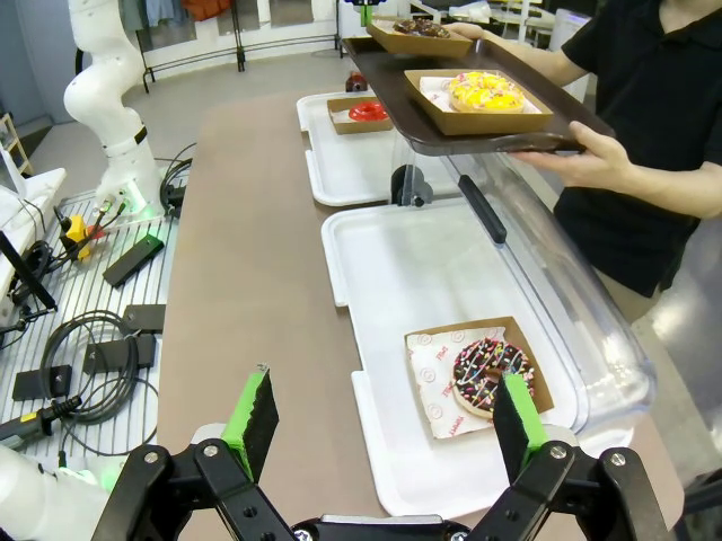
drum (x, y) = can't see any drum
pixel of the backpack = no backpack visible
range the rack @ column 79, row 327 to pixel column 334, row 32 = 4126 mm
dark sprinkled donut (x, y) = column 487, row 373
